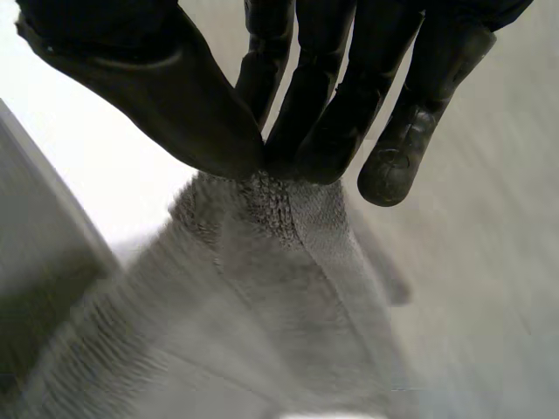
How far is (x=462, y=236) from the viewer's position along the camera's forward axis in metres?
0.555

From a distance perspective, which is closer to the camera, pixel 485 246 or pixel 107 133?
pixel 107 133

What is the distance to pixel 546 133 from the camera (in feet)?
1.599

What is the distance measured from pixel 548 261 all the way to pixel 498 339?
151mm

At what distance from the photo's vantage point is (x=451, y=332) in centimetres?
59.0

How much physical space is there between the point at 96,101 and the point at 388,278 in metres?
0.523

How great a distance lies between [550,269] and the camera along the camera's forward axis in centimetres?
51.8

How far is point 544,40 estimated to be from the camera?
0.468m

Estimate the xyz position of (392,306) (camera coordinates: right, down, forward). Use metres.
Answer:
(0.209, 0.181, 0.619)

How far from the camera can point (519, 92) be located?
0.489 meters

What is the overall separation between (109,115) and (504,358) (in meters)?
0.686

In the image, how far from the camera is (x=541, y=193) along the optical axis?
50.4cm

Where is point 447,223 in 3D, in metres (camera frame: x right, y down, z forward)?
(0.280, 0.028, 0.560)

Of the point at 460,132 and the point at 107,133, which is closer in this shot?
the point at 107,133

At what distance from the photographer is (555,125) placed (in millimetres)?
482

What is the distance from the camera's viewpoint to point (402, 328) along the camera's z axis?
0.621 metres

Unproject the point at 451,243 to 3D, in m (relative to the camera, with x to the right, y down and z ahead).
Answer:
(0.287, 0.060, 0.563)

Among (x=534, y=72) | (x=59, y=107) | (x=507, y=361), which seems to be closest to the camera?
(x=59, y=107)

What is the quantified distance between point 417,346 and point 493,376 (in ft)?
0.407

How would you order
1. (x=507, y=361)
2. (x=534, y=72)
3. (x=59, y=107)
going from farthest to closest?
1. (x=507, y=361)
2. (x=534, y=72)
3. (x=59, y=107)

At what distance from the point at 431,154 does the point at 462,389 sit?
0.419 m

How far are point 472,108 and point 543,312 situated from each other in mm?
338
